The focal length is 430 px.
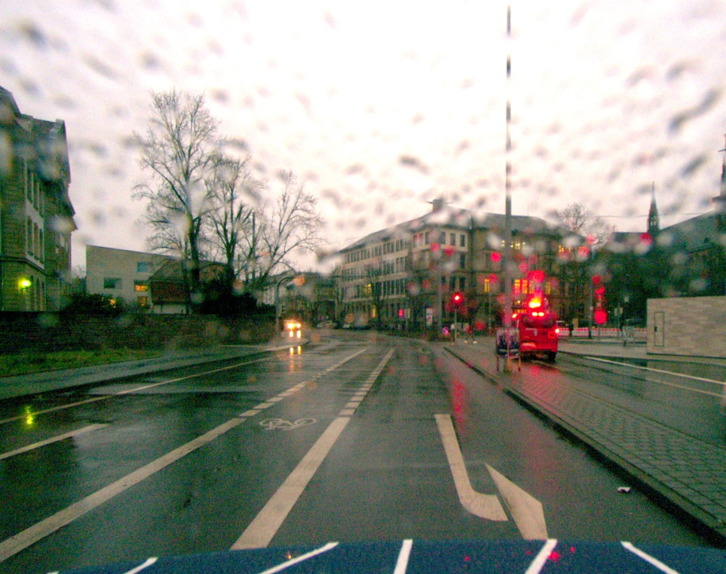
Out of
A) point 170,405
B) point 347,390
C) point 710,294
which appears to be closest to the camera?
point 170,405

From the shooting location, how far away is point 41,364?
55.0ft

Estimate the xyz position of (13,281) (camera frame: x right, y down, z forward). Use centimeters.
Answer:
(-2509, -16, 3436)

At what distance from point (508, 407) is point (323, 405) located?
3838 mm

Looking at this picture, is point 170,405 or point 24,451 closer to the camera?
point 24,451

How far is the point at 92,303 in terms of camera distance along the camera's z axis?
26677mm

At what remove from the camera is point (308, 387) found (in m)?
11.8

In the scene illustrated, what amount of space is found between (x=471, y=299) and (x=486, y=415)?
6883 centimetres

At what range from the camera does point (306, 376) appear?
14081 mm

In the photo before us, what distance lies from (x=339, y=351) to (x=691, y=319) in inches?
740

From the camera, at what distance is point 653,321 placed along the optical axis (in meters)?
19.5

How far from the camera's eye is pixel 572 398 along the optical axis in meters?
7.74

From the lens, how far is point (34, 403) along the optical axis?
425 inches

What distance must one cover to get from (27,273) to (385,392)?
35.9 m

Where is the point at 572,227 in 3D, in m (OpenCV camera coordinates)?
(32.82, -9.28, 63.75)

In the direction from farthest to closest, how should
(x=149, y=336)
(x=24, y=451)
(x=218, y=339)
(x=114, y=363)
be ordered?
1. (x=218, y=339)
2. (x=149, y=336)
3. (x=114, y=363)
4. (x=24, y=451)

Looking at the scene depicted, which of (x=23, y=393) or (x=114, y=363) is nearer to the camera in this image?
(x=23, y=393)

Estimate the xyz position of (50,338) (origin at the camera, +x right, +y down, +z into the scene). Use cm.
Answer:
(-1669, 290, 2511)

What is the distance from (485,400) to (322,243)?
29932mm

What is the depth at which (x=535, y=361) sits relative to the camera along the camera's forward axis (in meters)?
17.2

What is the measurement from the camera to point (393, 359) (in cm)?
1927

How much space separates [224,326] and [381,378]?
23969 mm

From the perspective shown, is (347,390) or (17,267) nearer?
(347,390)
